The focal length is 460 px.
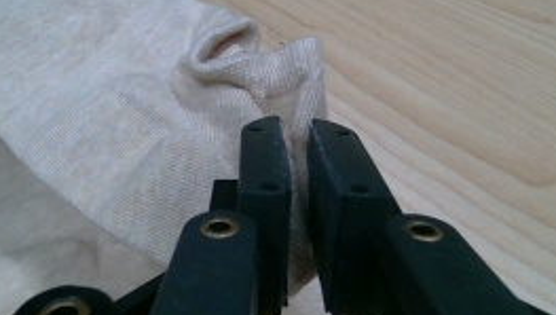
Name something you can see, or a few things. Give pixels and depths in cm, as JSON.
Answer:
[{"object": "sock", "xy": [72, 79], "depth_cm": 12.9}]

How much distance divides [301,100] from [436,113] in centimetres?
11.6

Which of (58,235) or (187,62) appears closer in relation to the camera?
(187,62)

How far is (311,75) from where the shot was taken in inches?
4.50

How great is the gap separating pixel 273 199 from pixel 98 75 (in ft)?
0.265

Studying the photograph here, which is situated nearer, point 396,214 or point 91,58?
point 396,214

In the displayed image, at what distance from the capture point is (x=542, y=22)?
25.0 cm

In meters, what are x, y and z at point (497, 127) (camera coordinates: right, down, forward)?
(0.096, -0.013, 0.205)

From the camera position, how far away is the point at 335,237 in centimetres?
7.8

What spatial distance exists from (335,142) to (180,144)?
0.034 m

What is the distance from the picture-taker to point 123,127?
0.109 meters

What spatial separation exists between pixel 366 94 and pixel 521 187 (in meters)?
0.074

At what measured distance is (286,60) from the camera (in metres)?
0.114

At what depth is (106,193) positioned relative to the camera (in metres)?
0.102

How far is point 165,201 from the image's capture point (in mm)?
99

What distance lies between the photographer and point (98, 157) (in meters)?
0.107

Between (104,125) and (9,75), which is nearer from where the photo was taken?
(104,125)

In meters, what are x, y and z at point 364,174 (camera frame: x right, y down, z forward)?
(0.015, 0.003, 0.082)
